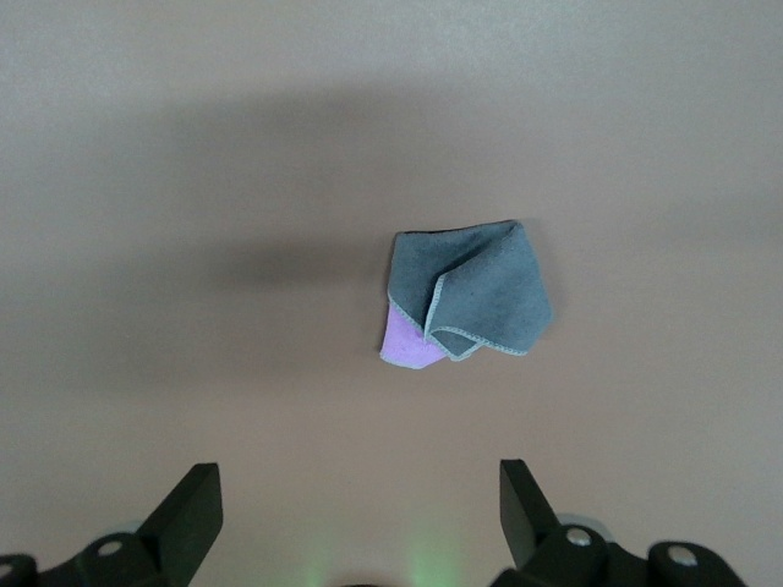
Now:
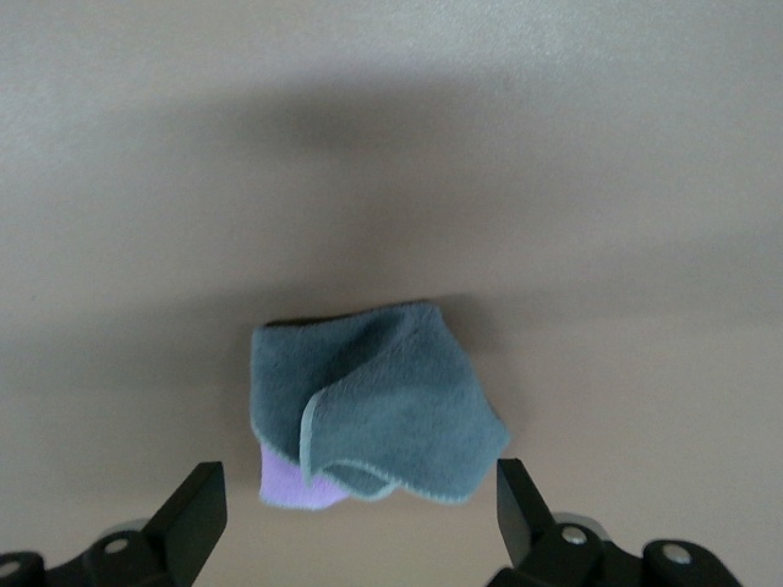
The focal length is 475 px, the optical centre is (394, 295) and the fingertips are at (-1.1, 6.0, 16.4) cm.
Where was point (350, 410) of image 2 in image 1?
[466, 284]
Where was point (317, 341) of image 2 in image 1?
[442, 243]
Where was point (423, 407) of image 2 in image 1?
[508, 286]
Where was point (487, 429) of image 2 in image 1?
[544, 305]
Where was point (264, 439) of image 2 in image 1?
[399, 308]
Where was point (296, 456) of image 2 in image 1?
[422, 318]
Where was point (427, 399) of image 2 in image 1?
[511, 280]
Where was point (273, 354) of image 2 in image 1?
[413, 250]
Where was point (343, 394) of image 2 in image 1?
[463, 273]
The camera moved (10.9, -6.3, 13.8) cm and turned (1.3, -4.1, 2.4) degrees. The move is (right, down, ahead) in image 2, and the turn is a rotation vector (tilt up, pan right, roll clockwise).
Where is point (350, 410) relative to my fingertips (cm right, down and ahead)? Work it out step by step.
Same point in image 1: (466, 284)
Lens distortion: small
With the camera's turn undone = (466, 284) rotated by (-1.3, 4.1, -2.4) degrees = (501, 291)
Disparity in x = 501 − 350 = 151 px
Pixels from centre = 501 − 394 = 107 px
Depth = (focal length × move right − pixels from centre × move ahead) / disparity = (475 × 10.9 − 107 × 13.8) / 151 = (5177.5 − 1476.6) / 151 = 3700.9 / 151 = 24.5 cm
Right of the camera = (x − centre x) × depth / focal length = (350 − 394) × 24.5 / 475 = -2.3 cm
Down from the camera = (y − centre y) × depth / focal length = (410 − 295) × 24.5 / 475 = 5.9 cm
From the fingertips = (right, down, depth) − fingertips = (-2.3, 5.9, 24.5) − (-1.1, 6.0, 16.4) = (-1.2, -0.1, 8.1) cm
Is that point where the fingertips would close? no
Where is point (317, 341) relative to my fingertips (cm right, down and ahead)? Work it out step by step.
Same point in image 1: (442, 243)
Lens distortion: small
With the camera's turn undone = (442, 243) rotated by (-1.3, 4.1, -2.4) degrees = (474, 251)
Disparity in x = 474 − 317 = 157 px
Pixels from centre = 474 − 394 = 80 px
Depth = (focal length × move right − pixels from centre × move ahead) / disparity = (475 × 10.9 − 80 × 13.8) / 157 = (5177.5 − 1104) / 157 = 4073.5 / 157 = 25.9 cm
Right of the camera = (x − centre x) × depth / focal length = (317 − 394) × 25.9 / 475 = -4.2 cm
Down from the camera = (y − centre y) × depth / focal length = (341 − 295) × 25.9 / 475 = 2.5 cm
From the fingertips = (right, down, depth) − fingertips = (-4.2, 2.5, 25.9) − (-1.1, 6.0, 16.4) = (-3.1, -3.5, 9.5) cm
Is that point where the fingertips would close? no
